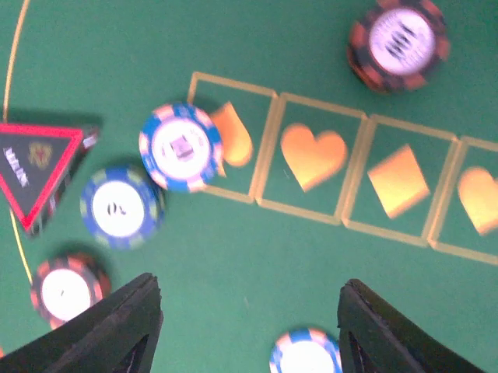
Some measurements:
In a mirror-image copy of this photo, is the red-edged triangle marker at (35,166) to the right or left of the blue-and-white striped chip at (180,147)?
right
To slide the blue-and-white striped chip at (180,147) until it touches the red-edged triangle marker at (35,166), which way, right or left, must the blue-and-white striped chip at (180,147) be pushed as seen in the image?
left
